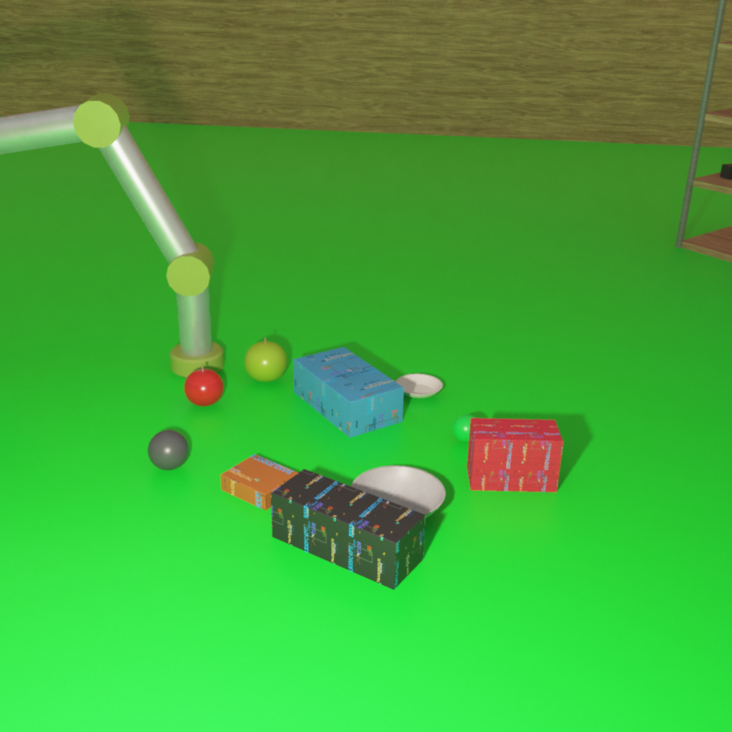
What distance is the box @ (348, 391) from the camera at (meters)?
It's roughly 1.34 m from the lens.

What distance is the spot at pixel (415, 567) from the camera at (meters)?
It's roughly 1.06 m from the lens.

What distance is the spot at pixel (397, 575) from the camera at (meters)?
It's roughly 1.02 m from the lens.

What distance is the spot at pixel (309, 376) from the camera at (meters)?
It's roughly 1.41 m from the lens.

